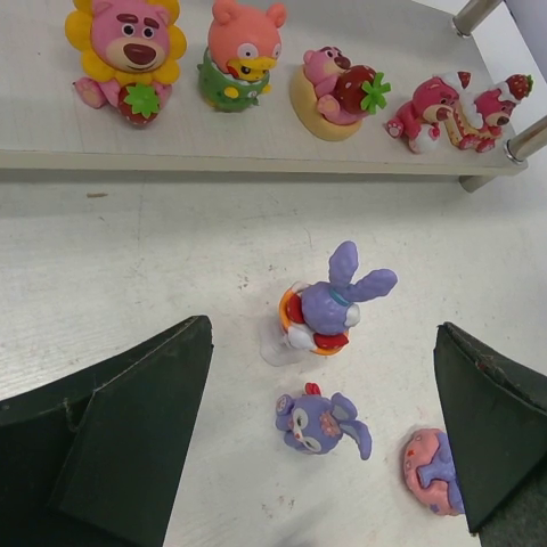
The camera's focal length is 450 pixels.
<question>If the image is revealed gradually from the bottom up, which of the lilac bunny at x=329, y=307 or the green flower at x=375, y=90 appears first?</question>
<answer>the lilac bunny</answer>
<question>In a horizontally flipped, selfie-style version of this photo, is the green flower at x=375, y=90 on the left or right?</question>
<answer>left</answer>
